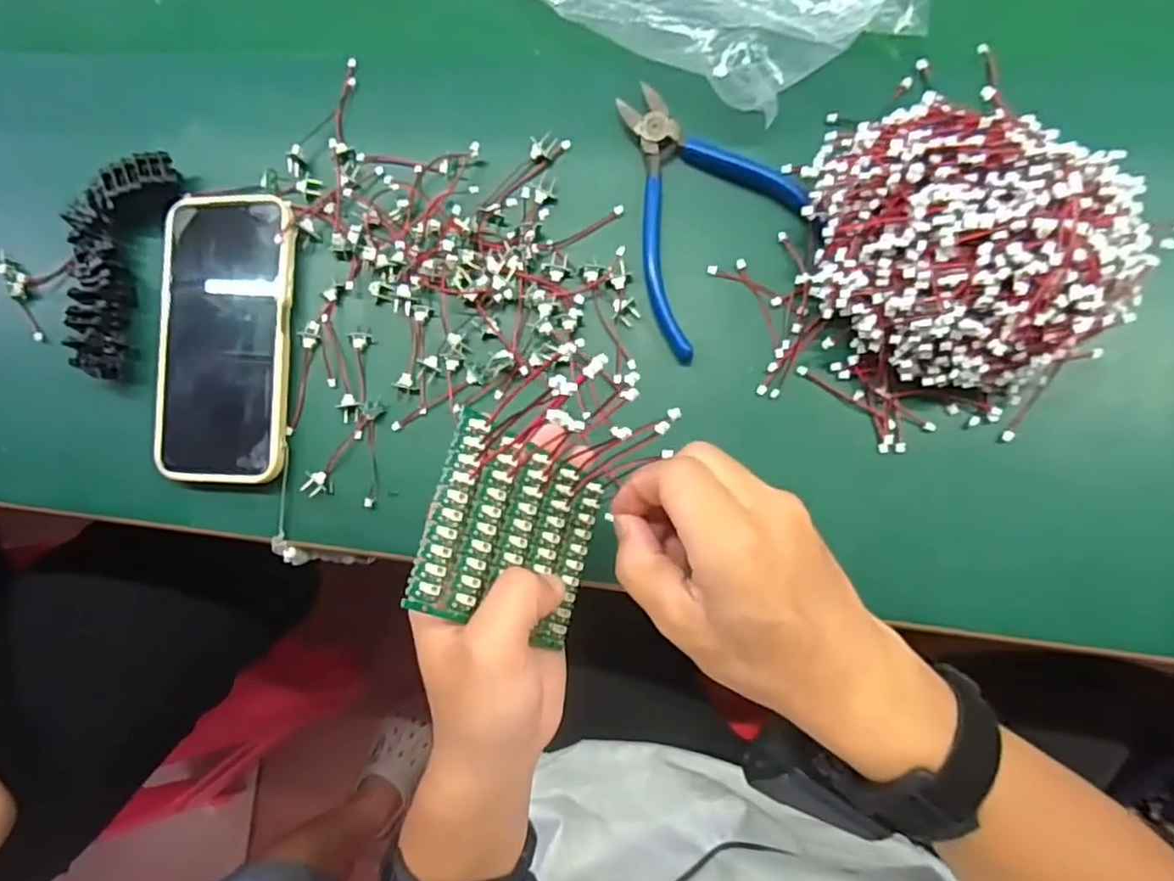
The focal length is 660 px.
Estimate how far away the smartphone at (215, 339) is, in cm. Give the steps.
Edge pixels: (232, 193), (217, 484)
Actual span across the line of sight ≈ 17.5 cm
Span in pixels = √((232 - 217)² + (484 - 193)²) = 291 px
Depth = focal length · actual span / span in pixels = 660 · 17.5 / 291 = 39.7 cm
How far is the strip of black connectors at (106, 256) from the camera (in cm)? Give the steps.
Edge pixels: (153, 150), (86, 375)
Actual span across the line of sight ≈ 14.1 cm
Span in pixels = √((153 - 86)² + (375 - 150)²) = 235 px
Depth = focal length · actual span / span in pixels = 660 · 14.1 / 235 = 39.6 cm
